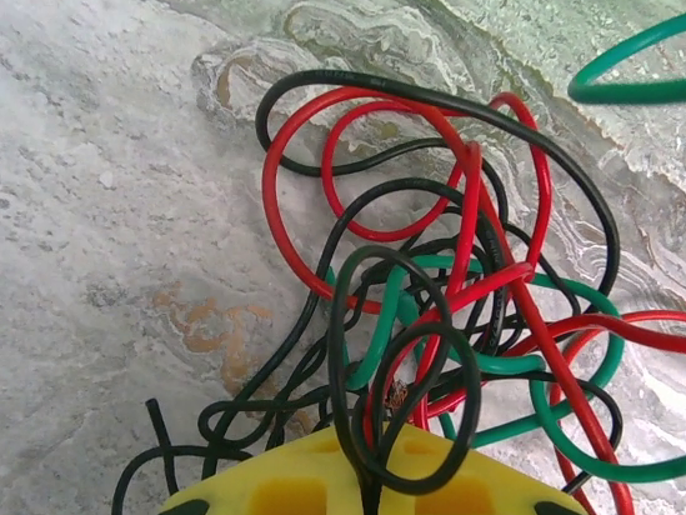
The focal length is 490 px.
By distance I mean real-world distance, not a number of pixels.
A straight line from the spot at (344, 104) to the spot at (284, 455) would be 9 centimetres long.
The depth at the spot at (294, 431) is 12 centimetres.
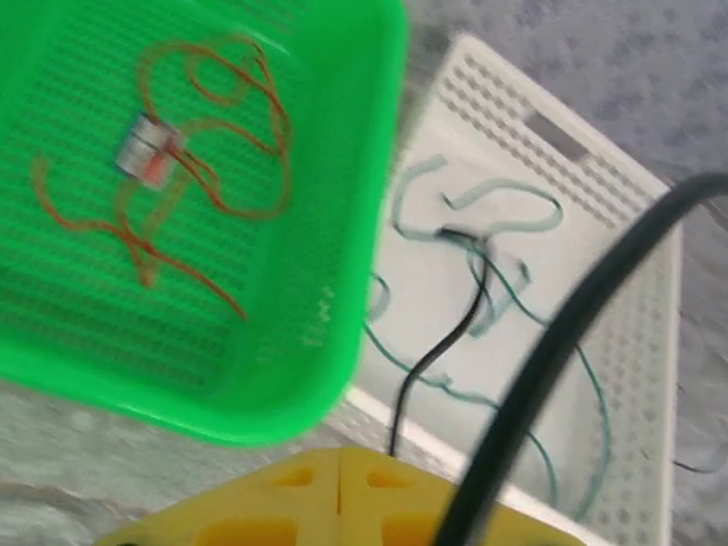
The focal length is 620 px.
A straight line from the spot at (720, 334) to the spot at (580, 420) would be 27 centimetres long.
The depth at the spot at (91, 255) is 36 centimetres.
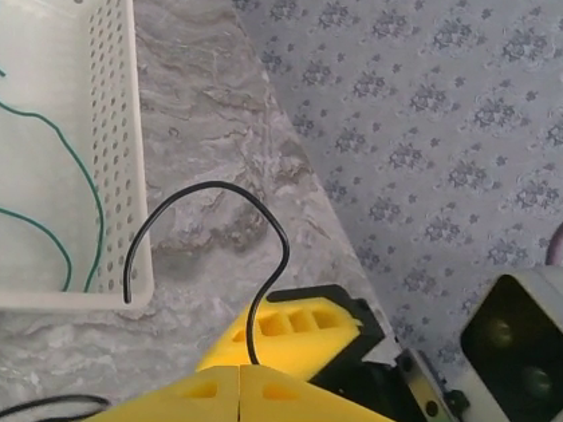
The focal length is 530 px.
A straight line from the spot at (186, 99) to the spot at (123, 343) would be 30 centimetres long.
The depth at the spot at (123, 343) is 43 centimetres.
